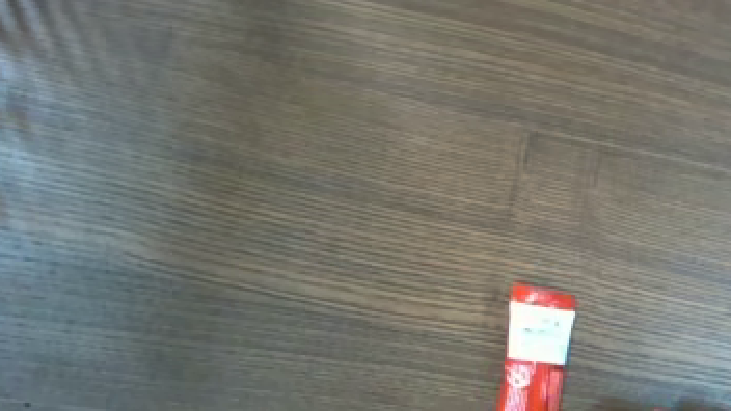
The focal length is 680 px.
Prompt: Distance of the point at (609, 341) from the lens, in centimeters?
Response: Depth: 30.1 cm.

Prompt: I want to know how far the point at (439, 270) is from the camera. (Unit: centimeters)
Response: 29.7 cm or so.

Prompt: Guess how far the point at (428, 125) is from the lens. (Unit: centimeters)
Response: 30.7 cm.

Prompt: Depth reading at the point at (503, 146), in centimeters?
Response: Around 30.9 cm.

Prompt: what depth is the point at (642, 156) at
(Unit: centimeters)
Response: Roughly 31.7 cm from the viewpoint.

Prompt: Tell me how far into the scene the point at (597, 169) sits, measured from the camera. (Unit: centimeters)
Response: The point at (597, 169) sits about 31.3 cm away.

